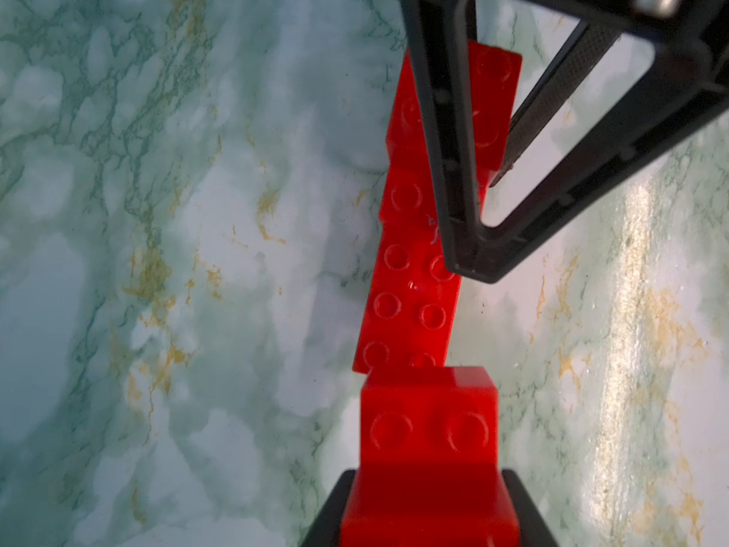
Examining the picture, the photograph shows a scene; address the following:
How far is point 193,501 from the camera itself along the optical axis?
0.19 meters

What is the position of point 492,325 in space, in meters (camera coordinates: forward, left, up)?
(0.172, -0.060, -0.022)

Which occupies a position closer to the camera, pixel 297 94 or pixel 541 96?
pixel 541 96

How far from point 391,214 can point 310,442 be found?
107 mm

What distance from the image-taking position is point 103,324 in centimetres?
19.1

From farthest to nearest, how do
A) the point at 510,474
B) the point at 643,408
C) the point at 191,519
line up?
1. the point at 191,519
2. the point at 643,408
3. the point at 510,474

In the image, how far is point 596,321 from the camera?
166mm

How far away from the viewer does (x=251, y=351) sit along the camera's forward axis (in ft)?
0.60

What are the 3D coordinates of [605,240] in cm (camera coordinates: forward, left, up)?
(16.6, -11.2, 1.4)

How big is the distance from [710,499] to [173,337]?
253mm

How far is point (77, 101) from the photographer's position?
194 millimetres

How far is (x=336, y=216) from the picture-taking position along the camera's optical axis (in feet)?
0.59

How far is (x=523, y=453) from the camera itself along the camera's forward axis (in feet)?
0.56

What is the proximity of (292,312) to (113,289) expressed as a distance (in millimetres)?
79

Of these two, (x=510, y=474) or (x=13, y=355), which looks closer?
(x=510, y=474)

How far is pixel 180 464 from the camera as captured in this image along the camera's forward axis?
18.7cm

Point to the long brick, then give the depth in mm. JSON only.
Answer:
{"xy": [406, 305], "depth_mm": 138}
